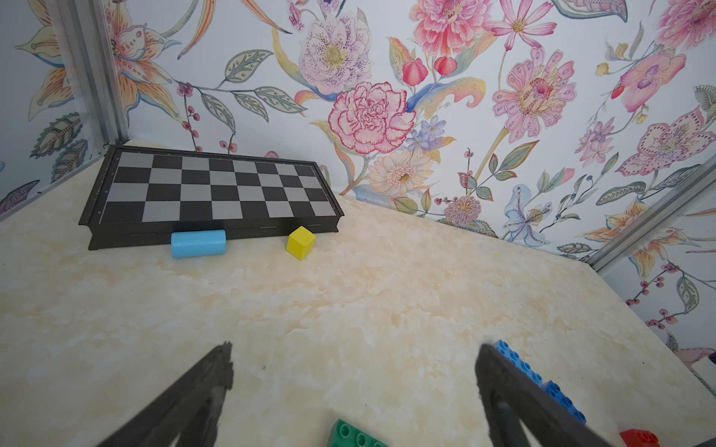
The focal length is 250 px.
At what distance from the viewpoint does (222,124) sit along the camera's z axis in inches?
18.25

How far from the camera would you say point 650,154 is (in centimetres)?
54.0

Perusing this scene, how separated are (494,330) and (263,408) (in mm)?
342

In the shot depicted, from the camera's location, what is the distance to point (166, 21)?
375mm

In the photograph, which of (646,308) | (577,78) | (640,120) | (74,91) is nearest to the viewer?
(74,91)

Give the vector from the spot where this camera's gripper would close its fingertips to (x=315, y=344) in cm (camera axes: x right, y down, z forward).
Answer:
(-4.5, 8.4, 19.0)

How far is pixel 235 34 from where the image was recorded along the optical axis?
1.269 feet

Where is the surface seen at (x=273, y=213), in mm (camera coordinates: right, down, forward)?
(-119, -7, 365)

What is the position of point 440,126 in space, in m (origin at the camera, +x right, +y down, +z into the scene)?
(0.165, -0.166, 0.484)

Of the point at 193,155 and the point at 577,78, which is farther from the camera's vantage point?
the point at 577,78

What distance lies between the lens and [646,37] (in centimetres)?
41.4

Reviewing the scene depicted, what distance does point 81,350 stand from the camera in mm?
215

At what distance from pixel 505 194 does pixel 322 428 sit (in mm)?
569

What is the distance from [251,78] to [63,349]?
1.291 ft

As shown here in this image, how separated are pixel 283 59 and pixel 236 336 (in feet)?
1.271

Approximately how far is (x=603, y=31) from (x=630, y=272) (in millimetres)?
584

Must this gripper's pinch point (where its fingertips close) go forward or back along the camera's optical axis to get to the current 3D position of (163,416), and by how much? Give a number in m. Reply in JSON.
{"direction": "back", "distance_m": 0.032}

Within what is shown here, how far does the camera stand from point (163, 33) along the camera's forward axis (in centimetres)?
38.2

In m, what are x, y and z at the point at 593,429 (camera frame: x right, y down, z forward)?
(0.306, 0.254, 0.321)

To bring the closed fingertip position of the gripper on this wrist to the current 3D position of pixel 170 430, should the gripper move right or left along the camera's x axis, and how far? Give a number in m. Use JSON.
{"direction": "left", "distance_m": 0.048}

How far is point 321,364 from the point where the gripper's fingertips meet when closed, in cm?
20.5

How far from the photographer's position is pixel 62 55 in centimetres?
35.1

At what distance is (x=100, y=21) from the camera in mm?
362

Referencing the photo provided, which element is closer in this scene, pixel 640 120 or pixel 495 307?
pixel 495 307

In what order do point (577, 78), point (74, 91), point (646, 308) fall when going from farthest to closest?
1. point (646, 308)
2. point (577, 78)
3. point (74, 91)

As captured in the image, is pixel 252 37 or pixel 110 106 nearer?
pixel 252 37

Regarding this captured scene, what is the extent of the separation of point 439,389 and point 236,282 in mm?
271
